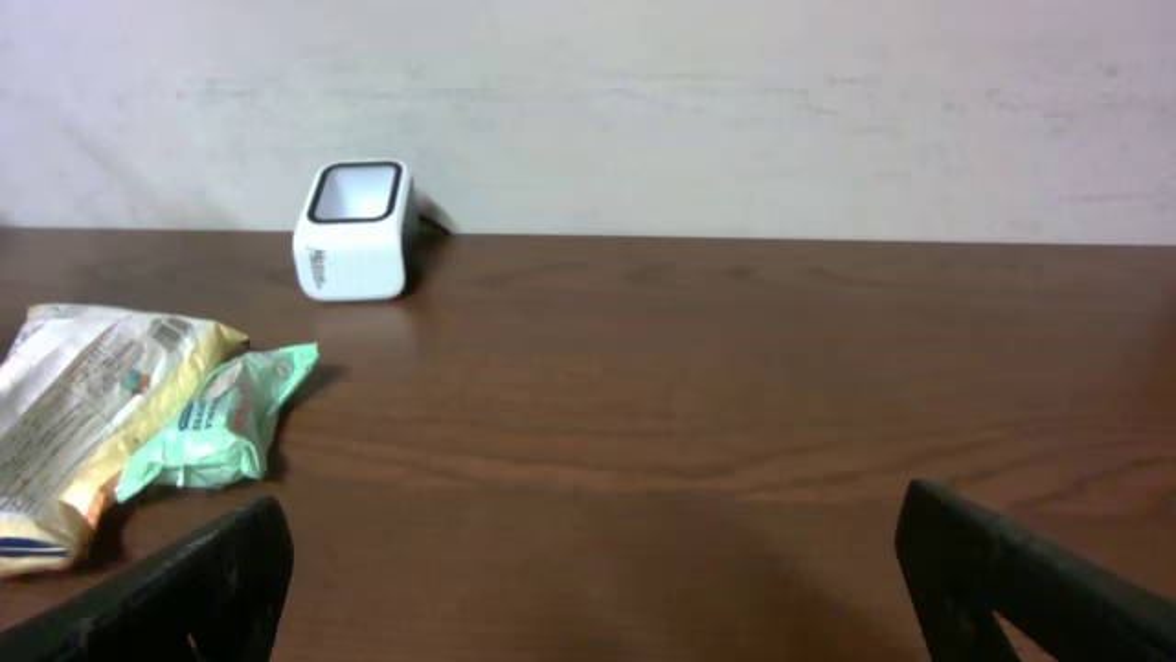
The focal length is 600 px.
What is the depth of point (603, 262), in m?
0.558
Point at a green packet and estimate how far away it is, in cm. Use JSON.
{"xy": [210, 447], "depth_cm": 30.5}
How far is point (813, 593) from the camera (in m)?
0.264
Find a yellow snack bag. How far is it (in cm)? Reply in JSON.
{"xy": [107, 366], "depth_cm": 33.2}
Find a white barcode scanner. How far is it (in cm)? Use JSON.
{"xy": [357, 223], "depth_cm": 47.5}
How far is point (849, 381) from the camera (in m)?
0.395
